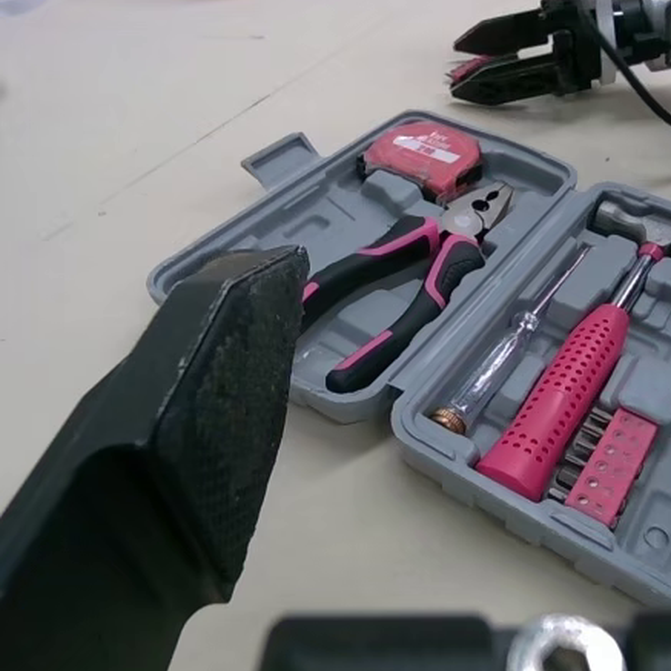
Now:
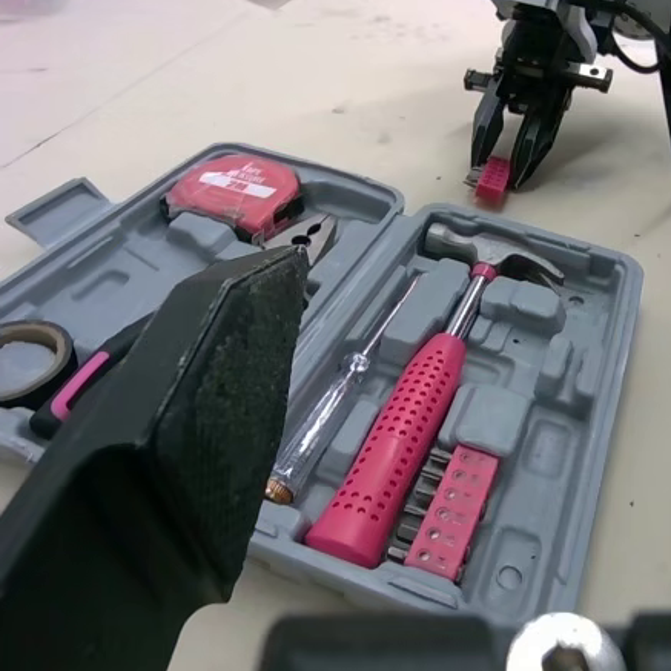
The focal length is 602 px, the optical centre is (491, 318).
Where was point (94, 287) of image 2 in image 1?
[301, 229]
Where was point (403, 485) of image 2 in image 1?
[565, 436]
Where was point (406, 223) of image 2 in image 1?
[578, 198]
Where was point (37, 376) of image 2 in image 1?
hidden
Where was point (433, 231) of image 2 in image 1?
[604, 208]
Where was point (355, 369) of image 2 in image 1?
[525, 326]
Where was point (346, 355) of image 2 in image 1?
[517, 313]
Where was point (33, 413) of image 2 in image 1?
hidden
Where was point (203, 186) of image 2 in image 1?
[396, 148]
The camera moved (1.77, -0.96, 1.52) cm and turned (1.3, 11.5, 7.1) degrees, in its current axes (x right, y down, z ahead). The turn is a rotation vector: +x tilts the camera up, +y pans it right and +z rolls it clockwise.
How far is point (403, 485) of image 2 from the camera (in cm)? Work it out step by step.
Match in image 1: (565, 436)
Lens distortion: small
With the camera's turn undone = (565, 436) rotated by (-1.3, -11.5, -7.1) degrees = (459, 447)
Parallax in x = 459 - 403 = 56 px
Pixels from centre = 459 - 491 = -32 px
Depth = (focal length * move right - pixels from centre * move ahead) / parallax = (602 * 1.77 - (-32) * 1.52) / 56 = (1065.54 - (-48.64)) / 56 = 1114.18 / 56 = 19.9 cm
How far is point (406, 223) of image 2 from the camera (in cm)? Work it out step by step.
Match in image 1: (578, 198)
Lens distortion: small
With the camera's turn undone = (578, 198) rotated by (-1.3, -11.5, -7.1) degrees = (442, 211)
Parallax in x = 442 - 406 = 36 px
Pixels from centre = 442 - 491 = -49 px
Depth = (focal length * move right - pixels from centre * move ahead) / parallax = (602 * 1.77 - (-49) * 1.52) / 36 = (1065.54 - (-74.48)) / 36 = 1140.02 / 36 = 31.7 cm
